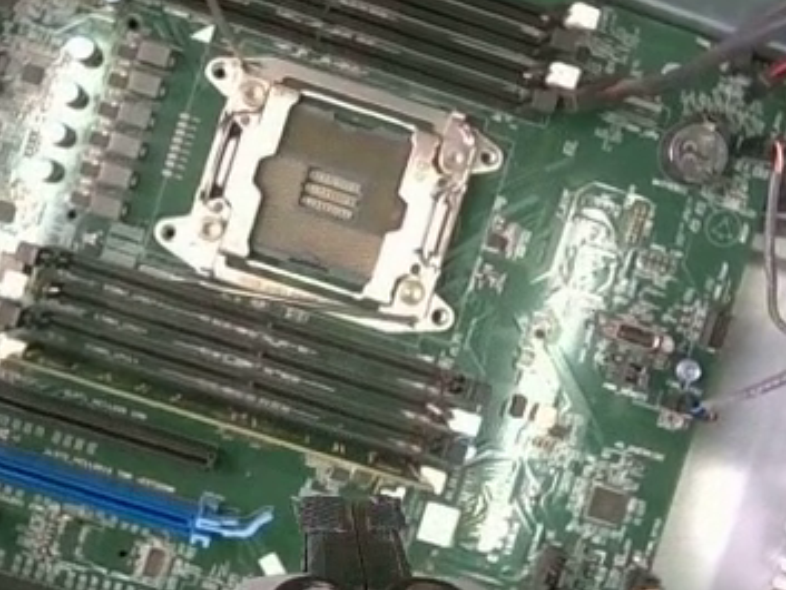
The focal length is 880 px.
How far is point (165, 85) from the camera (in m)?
0.289
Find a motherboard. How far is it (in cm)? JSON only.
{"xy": [237, 221], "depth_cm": 28.6}
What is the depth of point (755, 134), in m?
0.294
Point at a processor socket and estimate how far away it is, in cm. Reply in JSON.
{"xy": [330, 192], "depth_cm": 29.0}
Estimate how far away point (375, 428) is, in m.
0.289
